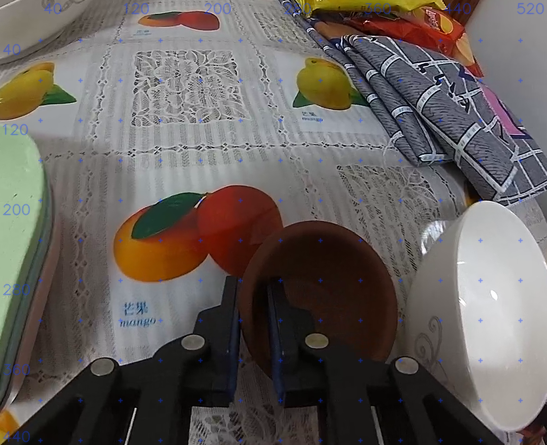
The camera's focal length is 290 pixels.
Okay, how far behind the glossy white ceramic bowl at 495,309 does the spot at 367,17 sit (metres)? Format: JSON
{"answer_m": 0.130}
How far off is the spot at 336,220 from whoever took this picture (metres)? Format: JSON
{"answer_m": 0.165}
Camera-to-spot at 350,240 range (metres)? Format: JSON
{"answer_m": 0.122}
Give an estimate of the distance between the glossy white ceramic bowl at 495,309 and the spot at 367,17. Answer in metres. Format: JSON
{"answer_m": 0.342}
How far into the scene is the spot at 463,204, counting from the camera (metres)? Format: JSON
{"answer_m": 0.201}
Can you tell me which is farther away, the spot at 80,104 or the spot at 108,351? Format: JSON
{"answer": "spot at 80,104"}
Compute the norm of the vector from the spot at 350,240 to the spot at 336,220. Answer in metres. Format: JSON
{"answer_m": 0.043}
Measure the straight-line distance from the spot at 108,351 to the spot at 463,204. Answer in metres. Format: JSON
{"answer_m": 0.253}
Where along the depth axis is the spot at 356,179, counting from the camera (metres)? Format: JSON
{"answer_m": 0.183}
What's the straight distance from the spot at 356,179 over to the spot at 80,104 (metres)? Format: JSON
{"answer_m": 0.191}
